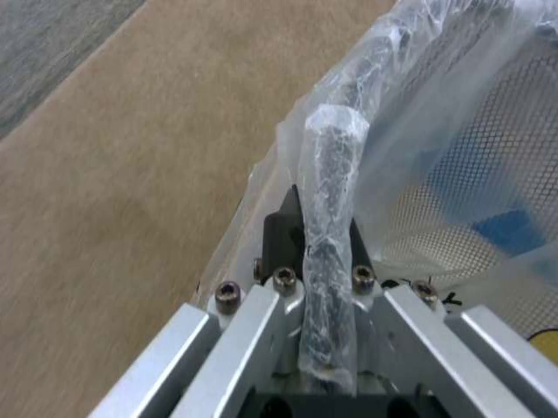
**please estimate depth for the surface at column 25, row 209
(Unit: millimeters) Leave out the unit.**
348

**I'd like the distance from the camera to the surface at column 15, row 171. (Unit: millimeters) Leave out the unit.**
360

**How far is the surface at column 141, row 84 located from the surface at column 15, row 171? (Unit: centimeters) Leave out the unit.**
20.1

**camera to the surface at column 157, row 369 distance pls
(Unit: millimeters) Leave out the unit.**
69

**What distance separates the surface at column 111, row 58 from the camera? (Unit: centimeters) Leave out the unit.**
47.4

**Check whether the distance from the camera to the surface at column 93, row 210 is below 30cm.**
No

